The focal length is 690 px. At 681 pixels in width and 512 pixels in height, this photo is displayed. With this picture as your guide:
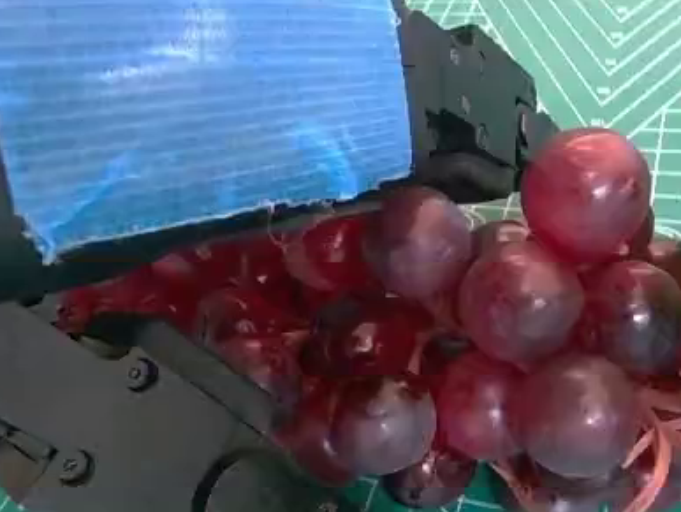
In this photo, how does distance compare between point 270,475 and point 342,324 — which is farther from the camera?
point 342,324

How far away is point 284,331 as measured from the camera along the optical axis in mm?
124

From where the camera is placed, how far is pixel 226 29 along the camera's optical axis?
0.08 m

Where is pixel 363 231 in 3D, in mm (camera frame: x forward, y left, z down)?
(110, -4, -4)

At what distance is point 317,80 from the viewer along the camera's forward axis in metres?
0.09

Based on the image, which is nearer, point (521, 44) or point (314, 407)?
point (314, 407)

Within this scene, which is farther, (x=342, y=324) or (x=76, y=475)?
(x=342, y=324)

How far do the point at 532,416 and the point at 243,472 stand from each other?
0.04 metres

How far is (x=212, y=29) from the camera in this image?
0.251ft

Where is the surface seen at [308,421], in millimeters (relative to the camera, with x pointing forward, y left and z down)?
(111, 5, 27)

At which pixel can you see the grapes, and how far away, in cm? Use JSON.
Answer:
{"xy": [537, 354], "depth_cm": 10.0}

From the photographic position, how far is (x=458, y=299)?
0.11 metres

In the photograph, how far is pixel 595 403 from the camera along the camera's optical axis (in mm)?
92

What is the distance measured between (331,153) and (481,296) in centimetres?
3.2

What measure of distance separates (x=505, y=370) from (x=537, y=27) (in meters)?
0.19

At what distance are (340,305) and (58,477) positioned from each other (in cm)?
5.3

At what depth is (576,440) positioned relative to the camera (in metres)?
0.09

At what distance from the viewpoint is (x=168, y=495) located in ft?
0.27
